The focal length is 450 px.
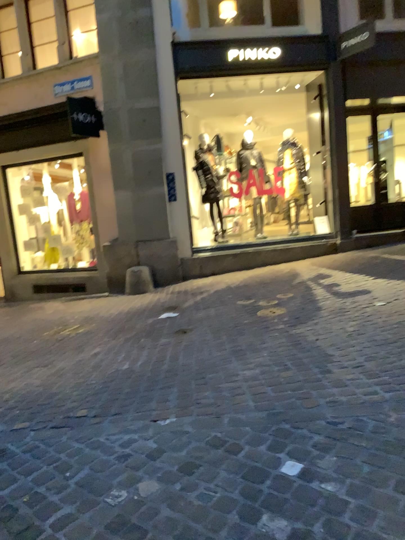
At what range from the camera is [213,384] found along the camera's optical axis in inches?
112

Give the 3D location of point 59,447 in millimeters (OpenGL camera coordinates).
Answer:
(-724, -931, -2277)

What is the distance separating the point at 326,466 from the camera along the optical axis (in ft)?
6.04

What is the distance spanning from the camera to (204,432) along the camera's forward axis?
224 centimetres

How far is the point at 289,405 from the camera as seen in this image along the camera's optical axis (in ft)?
7.83

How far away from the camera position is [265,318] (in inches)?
168

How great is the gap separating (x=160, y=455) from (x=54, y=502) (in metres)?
0.48

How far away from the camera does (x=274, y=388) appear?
2.63 meters

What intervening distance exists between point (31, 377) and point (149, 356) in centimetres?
92

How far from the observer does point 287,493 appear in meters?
1.72

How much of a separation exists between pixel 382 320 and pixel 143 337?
84.2 inches

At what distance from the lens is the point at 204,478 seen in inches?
73.9

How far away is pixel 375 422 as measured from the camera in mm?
2111

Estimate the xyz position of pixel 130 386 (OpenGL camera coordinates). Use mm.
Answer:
(-473, -815, -2992)

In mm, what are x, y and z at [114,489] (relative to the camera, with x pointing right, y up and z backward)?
(-371, -953, -1894)

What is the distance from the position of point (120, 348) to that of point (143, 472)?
2.10 metres

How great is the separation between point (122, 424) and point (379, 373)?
59.4 inches
